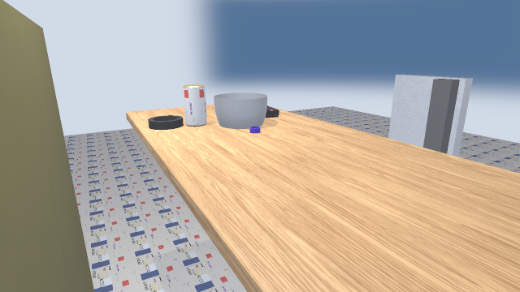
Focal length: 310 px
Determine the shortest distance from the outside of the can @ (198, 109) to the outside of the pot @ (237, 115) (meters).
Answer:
0.026
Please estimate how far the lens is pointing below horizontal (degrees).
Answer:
16
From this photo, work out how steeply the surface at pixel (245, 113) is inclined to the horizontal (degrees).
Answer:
83
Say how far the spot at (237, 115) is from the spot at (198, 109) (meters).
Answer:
0.129
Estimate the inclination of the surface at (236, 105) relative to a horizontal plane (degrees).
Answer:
88
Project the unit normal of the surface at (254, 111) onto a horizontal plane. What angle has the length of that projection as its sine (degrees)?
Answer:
84
